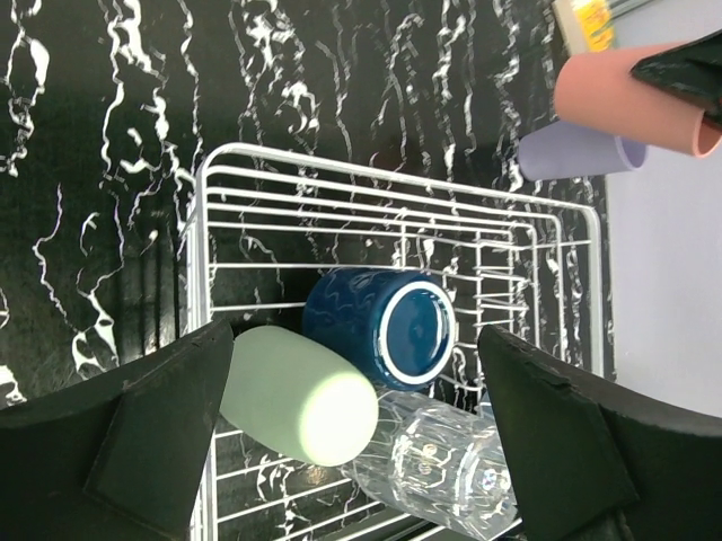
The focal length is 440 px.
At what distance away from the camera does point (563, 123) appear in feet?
1.701

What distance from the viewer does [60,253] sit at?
0.270 metres

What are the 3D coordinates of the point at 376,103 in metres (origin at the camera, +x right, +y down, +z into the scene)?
(0.013, -0.167, 0.428)

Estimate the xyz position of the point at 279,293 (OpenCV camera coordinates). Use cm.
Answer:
(-6.8, 1.5, 35.9)

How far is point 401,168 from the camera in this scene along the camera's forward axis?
1.459 feet

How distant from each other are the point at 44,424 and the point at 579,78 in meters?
0.452

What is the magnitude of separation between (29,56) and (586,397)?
1.121 feet

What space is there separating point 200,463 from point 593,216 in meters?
0.446

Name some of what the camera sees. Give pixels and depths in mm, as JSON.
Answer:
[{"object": "pale green cup", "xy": [296, 395], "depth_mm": 234}, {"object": "dish rack", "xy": [339, 231], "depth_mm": 396}]

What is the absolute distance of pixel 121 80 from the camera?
294 mm

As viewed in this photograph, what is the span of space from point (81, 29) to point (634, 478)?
36.3cm

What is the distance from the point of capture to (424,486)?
10.56 inches

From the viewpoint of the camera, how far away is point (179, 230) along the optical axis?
31.3 cm

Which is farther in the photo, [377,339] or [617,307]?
[617,307]

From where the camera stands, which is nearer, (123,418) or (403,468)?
(123,418)

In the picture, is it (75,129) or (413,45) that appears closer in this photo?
(75,129)

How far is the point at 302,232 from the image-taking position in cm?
37.4

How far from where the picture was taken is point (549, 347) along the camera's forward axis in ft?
1.967
